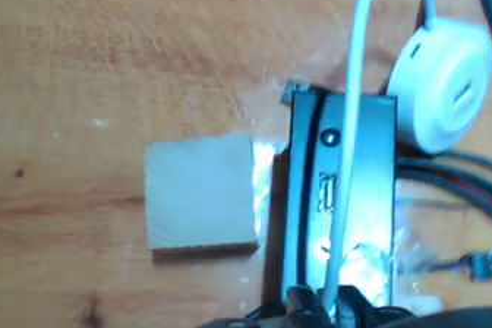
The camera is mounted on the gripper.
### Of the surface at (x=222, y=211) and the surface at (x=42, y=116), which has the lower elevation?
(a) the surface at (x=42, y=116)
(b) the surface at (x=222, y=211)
(a) the surface at (x=42, y=116)

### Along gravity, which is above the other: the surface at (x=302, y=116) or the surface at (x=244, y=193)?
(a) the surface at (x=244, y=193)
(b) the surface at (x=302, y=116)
(b) the surface at (x=302, y=116)

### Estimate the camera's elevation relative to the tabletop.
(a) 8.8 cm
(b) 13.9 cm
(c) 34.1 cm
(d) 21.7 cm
(c) 34.1 cm

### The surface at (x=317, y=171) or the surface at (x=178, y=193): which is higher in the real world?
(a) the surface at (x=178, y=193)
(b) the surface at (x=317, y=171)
(b) the surface at (x=317, y=171)

